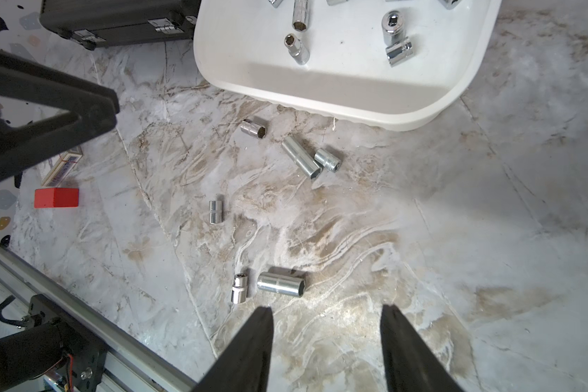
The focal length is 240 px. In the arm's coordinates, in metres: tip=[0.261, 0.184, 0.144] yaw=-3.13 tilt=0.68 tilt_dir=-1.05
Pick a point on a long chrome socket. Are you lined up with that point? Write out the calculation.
Long chrome socket: pixel (294, 148)
Where the gripper would land, going straight down: (382, 259)
Error right in the picture ≈ -0.082 m
Error up in the picture ≈ 0.099 m
Picture right, in the arm's axes = (cos(yaw), sin(yaw)) = (cos(-3.13), sin(-3.13)) = (-1.000, -0.012)
Picture up, in the arm's axes = (-sin(yaw), cos(yaw)) = (0.012, -1.000)
Move = error right · picture right + error up · picture up = -0.082 · (-1.000, -0.012) + 0.099 · (0.012, -1.000) = (0.083, -0.098) m
Target = tip + move = (0.261, 0.184) + (0.083, -0.098) = (0.344, 0.086) m
Length of the move = √(0.083² + (-0.098)²) = 0.128 m
Lined up (within 0.02 m)? 0.128 ≥ 0.02, so no
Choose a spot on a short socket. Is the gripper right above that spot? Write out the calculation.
Short socket: pixel (392, 21)
Where the gripper would land, going straight down: (382, 259)
Error right in the picture ≈ 0.018 m
Error up in the picture ≈ 0.197 m
Picture right, in the arm's axes = (cos(yaw), sin(yaw)) = (cos(-3.13), sin(-3.13)) = (-1.000, -0.012)
Picture up, in the arm's axes = (-sin(yaw), cos(yaw)) = (0.012, -1.000)
Move = error right · picture right + error up · picture up = 0.018 · (-1.000, -0.012) + 0.197 · (0.012, -1.000) = (-0.016, -0.197) m
Target = tip + move = (0.261, 0.184) + (-0.016, -0.197) = (0.245, -0.013) m
Length of the move = √((-0.016)² + (-0.197)²) = 0.198 m
Lined up (within 0.02 m)? 0.198 ≥ 0.02, so no
